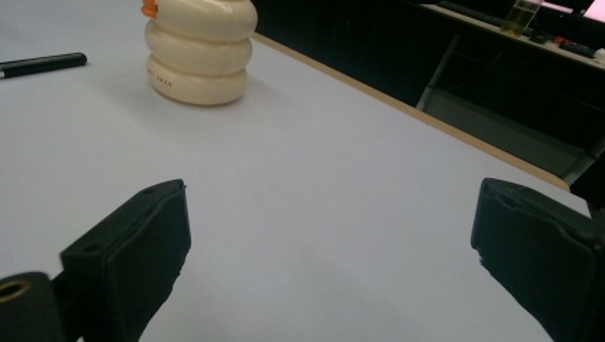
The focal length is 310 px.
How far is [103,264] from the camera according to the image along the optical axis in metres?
0.057

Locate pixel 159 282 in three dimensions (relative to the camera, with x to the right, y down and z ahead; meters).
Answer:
(-0.034, 0.027, 0.074)

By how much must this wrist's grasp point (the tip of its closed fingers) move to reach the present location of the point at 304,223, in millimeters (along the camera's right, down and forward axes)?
(-6, 29, 112)

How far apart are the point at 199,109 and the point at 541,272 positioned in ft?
0.987

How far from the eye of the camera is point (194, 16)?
0.842 ft

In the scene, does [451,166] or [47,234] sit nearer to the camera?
[47,234]

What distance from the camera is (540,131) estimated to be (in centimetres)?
152.5

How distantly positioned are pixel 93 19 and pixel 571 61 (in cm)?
121.9

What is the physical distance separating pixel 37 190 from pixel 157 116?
11.7 cm

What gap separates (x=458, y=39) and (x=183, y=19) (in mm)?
1587

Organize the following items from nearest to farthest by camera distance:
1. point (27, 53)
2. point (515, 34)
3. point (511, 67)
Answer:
point (27, 53)
point (515, 34)
point (511, 67)

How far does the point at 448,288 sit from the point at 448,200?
10.8 cm

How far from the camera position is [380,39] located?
6.223 ft

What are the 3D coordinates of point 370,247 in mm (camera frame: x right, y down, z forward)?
(49, 54, 221)

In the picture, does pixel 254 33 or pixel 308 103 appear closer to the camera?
pixel 308 103

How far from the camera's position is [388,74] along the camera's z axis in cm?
196.6

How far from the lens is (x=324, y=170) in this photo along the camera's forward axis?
0.282 meters

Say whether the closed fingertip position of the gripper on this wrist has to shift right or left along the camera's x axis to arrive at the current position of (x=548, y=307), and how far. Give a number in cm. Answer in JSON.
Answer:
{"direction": "right", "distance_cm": 4.6}

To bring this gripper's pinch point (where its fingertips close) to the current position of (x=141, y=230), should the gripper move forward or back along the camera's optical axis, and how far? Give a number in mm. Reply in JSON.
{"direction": "back", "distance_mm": 45}

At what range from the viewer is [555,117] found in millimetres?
1484

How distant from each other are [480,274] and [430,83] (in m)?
1.598

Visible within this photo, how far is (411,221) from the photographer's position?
10.10 inches

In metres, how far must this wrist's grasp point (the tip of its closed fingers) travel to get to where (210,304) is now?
0.095

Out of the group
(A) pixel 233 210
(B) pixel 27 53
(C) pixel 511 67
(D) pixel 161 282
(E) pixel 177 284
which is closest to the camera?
(D) pixel 161 282

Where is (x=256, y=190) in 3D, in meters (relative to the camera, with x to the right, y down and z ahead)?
(-0.034, 0.014, 0.238)

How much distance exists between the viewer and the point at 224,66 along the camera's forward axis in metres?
0.295

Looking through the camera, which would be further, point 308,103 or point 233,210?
point 308,103
